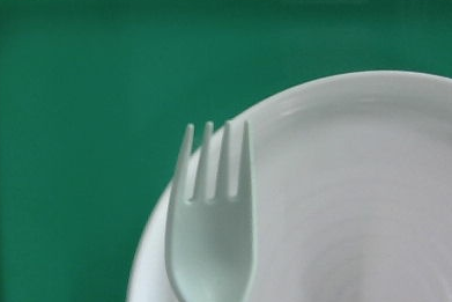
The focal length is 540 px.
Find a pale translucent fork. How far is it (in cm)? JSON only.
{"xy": [209, 231], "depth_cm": 14.7}
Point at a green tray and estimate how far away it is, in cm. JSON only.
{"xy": [38, 146], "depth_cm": 20.7}
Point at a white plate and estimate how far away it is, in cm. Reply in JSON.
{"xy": [409, 214], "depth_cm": 20.6}
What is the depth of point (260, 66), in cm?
20.7
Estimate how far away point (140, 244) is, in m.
0.19
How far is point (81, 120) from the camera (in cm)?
20.7
